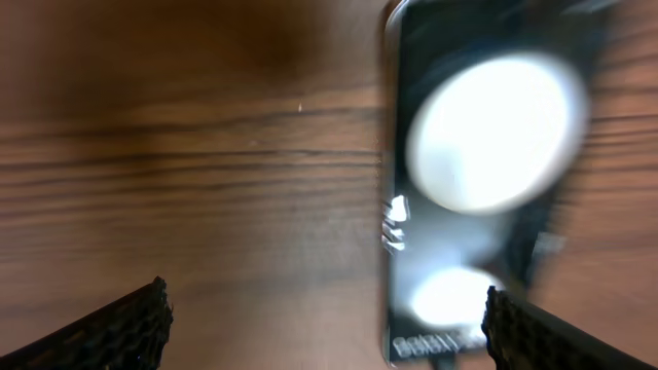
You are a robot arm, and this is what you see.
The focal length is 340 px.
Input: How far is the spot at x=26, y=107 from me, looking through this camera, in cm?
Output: 9.8 centimetres
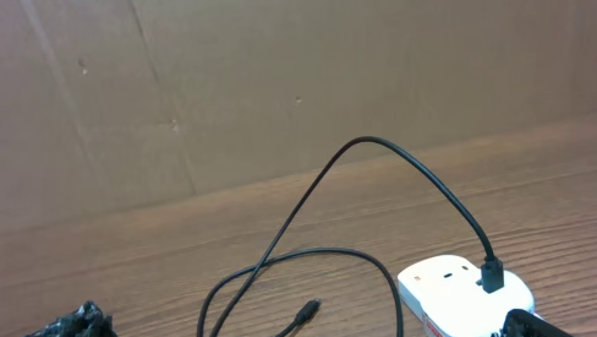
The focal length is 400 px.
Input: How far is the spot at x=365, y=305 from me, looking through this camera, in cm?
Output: 34.4 centimetres
